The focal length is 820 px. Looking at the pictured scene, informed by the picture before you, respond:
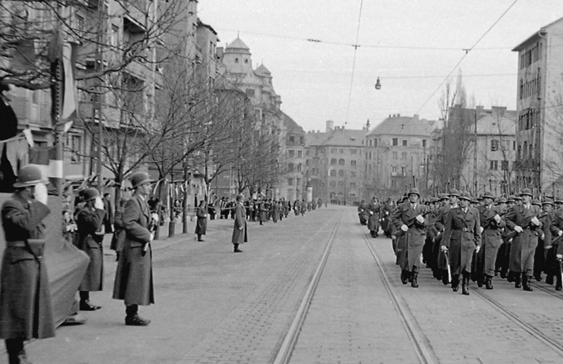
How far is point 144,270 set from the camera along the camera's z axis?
37.0ft

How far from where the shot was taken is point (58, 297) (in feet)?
34.2

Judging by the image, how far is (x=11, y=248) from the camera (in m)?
8.16

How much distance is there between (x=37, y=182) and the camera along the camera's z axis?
8301 mm

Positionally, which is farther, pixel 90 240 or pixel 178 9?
pixel 178 9

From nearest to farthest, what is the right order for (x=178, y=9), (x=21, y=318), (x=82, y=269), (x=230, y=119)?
(x=21, y=318)
(x=82, y=269)
(x=178, y=9)
(x=230, y=119)

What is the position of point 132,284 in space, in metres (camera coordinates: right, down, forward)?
(-2.03, 1.41, 11.30)

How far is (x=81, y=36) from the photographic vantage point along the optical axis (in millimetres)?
13227

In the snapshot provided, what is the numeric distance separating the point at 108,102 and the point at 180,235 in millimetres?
7116

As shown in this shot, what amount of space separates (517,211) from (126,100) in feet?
46.5

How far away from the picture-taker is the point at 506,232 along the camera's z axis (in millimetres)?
18076

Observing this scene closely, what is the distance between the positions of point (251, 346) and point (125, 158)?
811 inches

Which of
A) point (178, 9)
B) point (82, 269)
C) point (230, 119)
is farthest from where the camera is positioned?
point (230, 119)

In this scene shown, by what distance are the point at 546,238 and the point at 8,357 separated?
41.7 feet

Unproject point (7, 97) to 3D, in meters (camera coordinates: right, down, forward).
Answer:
(-3.80, -1.17, 11.70)

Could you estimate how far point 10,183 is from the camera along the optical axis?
419 inches

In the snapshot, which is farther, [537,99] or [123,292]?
[537,99]

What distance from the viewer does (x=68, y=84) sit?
11782 millimetres

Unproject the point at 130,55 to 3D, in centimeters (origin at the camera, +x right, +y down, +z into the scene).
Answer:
(-246, -207, 1363)

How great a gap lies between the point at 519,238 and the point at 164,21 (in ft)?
28.4

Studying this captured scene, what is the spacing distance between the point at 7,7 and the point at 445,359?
9.19 meters

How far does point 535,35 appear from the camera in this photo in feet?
228

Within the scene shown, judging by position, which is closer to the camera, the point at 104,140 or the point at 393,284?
the point at 393,284
